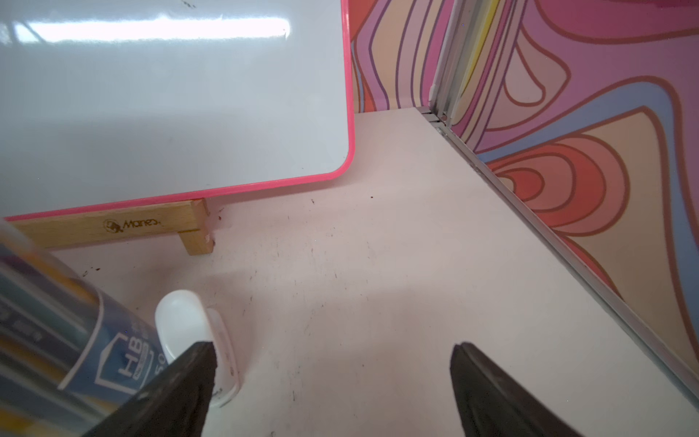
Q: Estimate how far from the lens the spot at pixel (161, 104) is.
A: 17.1 cm
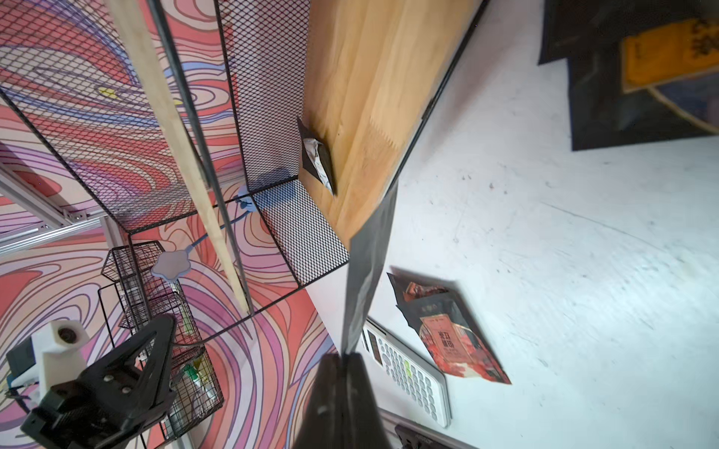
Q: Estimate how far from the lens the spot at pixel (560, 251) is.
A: 15.1 cm
